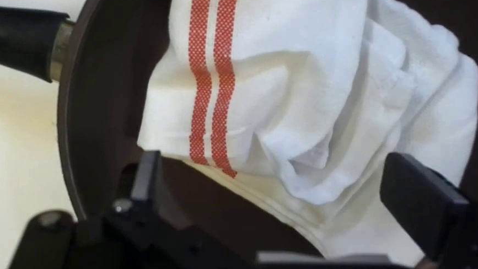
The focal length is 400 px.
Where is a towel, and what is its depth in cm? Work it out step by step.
Location: (310, 80)
Edge pixels: (166, 51), (476, 124)
Span in pixels = √((476 - 166)² + (124 - 51)²) = 318 px
Real span ≈ 17.5 cm
Distance from the camera = focal length · real span / span in pixels = 400 · 17.5 / 318 = 22.0 cm
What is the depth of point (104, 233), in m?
0.11
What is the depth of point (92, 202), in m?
0.25
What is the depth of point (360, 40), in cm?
20.3
